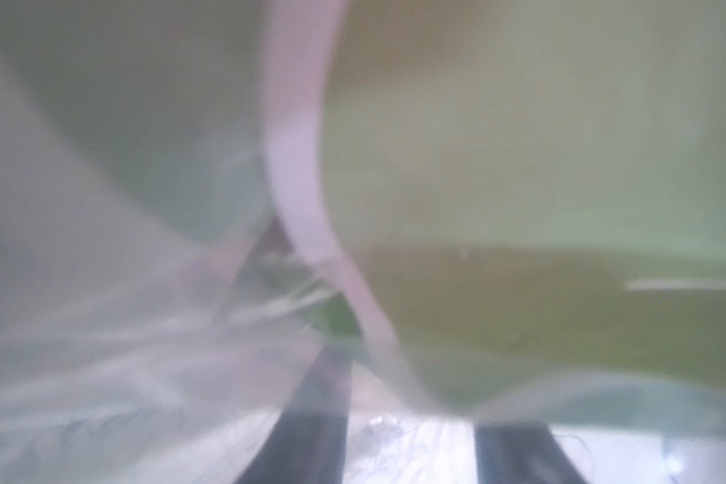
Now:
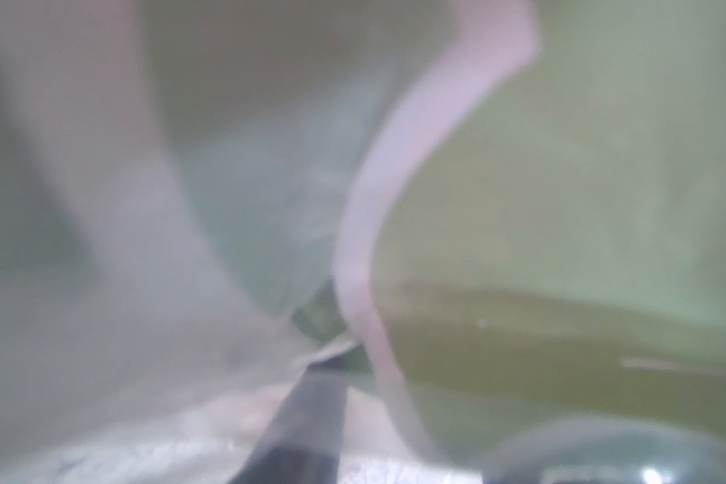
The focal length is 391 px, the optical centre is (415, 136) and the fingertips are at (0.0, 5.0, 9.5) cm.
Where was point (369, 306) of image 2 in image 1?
[336, 250]
